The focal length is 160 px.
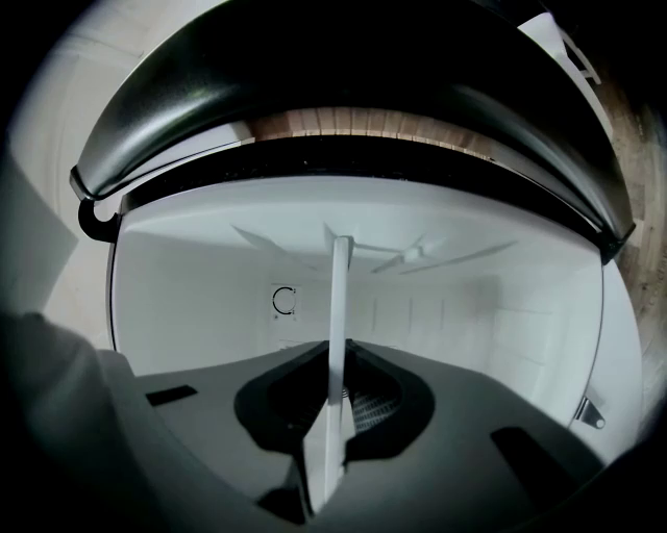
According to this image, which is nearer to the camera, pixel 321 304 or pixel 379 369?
pixel 379 369

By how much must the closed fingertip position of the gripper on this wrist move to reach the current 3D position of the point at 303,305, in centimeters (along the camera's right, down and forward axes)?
(-4.5, 1.3, 13.9)

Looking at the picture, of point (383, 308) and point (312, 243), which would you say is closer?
point (312, 243)

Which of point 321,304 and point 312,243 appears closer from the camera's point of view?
point 312,243

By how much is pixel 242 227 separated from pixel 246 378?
7.0cm

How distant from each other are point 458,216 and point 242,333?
0.31 m

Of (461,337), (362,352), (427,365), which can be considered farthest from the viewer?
(461,337)

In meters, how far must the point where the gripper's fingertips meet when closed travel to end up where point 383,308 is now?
0.16

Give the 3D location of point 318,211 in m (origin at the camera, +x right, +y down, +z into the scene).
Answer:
(-0.007, -0.021, 0.061)

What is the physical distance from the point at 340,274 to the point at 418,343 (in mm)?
232

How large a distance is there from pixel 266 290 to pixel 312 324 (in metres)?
0.09

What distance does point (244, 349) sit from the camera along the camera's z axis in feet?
0.76

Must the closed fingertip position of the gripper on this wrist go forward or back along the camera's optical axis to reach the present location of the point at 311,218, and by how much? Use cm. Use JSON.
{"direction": "back", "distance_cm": 4.1}

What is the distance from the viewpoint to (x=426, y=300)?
235 millimetres

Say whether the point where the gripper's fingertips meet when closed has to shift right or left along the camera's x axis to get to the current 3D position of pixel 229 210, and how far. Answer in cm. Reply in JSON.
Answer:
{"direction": "left", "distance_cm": 3.2}

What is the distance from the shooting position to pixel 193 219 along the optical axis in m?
0.06

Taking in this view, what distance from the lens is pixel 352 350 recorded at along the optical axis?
86mm

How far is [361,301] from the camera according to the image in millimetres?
242

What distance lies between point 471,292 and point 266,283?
34.9 centimetres

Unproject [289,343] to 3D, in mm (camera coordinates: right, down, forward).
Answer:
(-78, 130, 240)

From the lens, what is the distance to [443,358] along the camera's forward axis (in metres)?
0.22

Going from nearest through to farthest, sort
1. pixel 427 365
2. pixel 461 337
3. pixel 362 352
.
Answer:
1. pixel 427 365
2. pixel 362 352
3. pixel 461 337

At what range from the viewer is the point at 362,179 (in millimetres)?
42

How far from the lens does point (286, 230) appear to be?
0.08 m

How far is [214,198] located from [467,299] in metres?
0.33

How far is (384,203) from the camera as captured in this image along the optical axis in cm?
4.4

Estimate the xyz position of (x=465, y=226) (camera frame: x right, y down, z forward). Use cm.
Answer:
(6.0, -1.8, 6.1)
